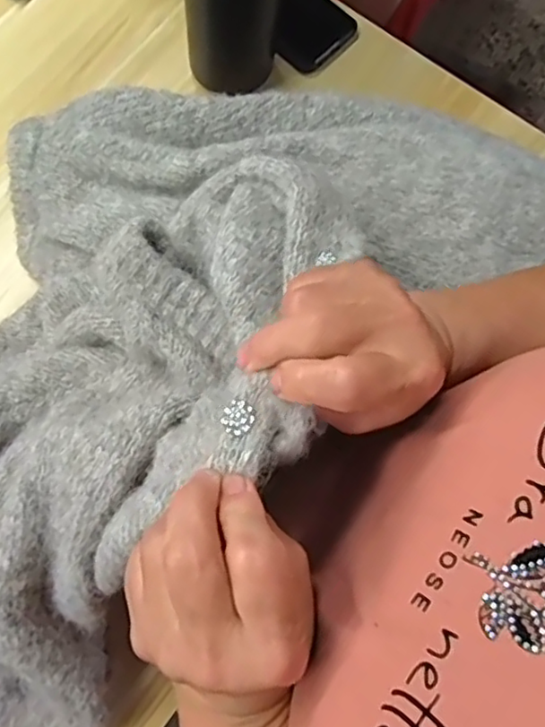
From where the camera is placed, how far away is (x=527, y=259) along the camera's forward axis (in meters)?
0.409

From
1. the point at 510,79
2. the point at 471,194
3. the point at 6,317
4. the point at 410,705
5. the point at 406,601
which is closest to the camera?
the point at 410,705

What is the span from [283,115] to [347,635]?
1.183 feet

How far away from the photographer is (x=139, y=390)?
393 millimetres

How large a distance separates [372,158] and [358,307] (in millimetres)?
221

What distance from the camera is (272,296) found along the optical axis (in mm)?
334

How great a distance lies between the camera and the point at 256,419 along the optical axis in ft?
0.833

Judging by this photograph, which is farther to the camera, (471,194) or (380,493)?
(471,194)

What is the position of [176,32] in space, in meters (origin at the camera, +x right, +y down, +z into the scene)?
(-0.098, -0.335, 0.573)

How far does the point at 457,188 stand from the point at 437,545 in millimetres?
256

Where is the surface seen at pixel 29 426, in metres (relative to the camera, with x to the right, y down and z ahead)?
(-0.172, 0.043, 0.408)

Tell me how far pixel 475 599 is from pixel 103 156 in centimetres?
39.4

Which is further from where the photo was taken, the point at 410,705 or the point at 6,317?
the point at 6,317

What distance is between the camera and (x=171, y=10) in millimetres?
572

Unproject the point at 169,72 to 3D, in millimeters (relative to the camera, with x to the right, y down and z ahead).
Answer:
(-106, -301, 586)

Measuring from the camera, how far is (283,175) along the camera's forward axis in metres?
0.346

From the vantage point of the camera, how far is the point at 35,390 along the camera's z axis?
409mm

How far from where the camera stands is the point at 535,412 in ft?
0.815

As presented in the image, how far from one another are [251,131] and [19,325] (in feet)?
0.812

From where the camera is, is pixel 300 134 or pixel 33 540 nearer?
pixel 33 540

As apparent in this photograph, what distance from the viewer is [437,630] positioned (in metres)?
0.223

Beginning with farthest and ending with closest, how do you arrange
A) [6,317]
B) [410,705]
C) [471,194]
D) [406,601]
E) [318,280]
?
[6,317] → [471,194] → [318,280] → [406,601] → [410,705]

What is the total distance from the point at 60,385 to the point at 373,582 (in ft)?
0.859
